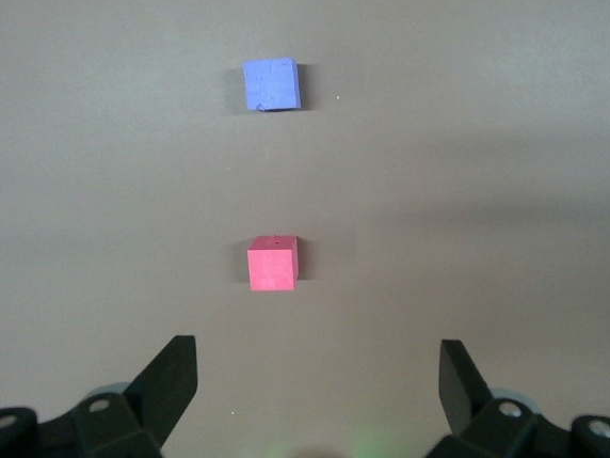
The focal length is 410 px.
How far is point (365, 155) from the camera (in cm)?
58.5
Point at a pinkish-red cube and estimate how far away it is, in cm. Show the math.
Position in the image: (273, 264)
Edge pixels: (273, 236), (273, 290)
Apparent size = 290 - 236 = 54 px
True size ≈ 7.8 cm
Distance from the camera = focal length * true size / apparent size = 410 * 7.8 / 54 = 59.2 cm
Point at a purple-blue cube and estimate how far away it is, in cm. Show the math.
Position in the image: (271, 83)
Edge pixels: (244, 87), (300, 82)
Apparent size = sqrt((300 - 244)^2 + (87 - 82)^2) = 56 px
True size ≈ 6.8 cm
Distance from the camera = focal length * true size / apparent size = 410 * 6.8 / 56 = 49.8 cm
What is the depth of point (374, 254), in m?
0.618
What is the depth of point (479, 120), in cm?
57.5
